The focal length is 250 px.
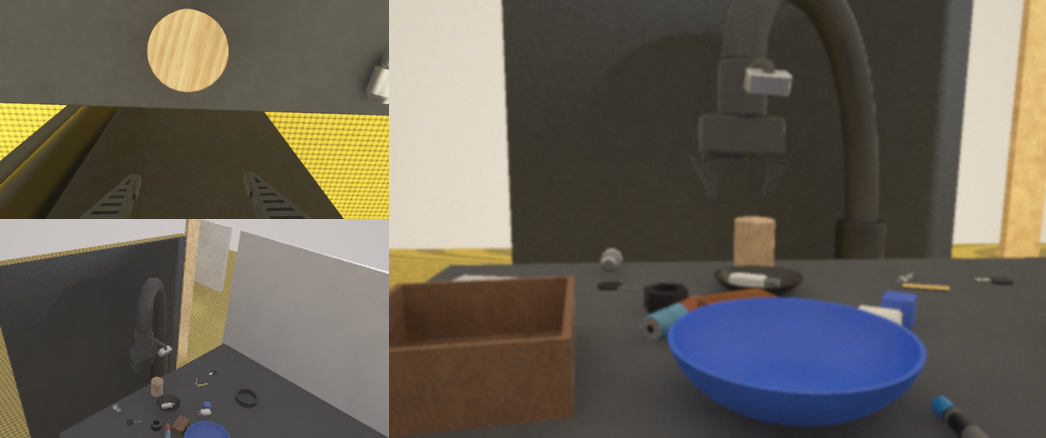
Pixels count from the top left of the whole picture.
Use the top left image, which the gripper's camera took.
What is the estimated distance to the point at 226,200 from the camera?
62.0 centimetres

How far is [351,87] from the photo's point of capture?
0.230 m

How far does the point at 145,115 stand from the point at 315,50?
0.917m

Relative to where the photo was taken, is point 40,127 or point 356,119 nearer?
point 40,127

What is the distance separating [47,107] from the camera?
114.8 cm

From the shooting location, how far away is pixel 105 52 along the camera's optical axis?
0.689ft

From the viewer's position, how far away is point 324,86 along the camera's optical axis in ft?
0.750

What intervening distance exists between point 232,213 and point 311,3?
509 mm

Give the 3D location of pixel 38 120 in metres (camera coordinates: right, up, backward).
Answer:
(-0.747, -0.051, -1.170)

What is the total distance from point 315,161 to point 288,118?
31.8 centimetres

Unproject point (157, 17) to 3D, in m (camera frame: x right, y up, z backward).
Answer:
(-0.030, 0.075, -0.201)

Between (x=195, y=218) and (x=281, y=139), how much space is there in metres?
0.511

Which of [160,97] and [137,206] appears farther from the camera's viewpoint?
[137,206]

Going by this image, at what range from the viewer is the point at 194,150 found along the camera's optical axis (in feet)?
2.726

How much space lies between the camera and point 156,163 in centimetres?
75.4

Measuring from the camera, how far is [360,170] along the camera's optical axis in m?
1.347
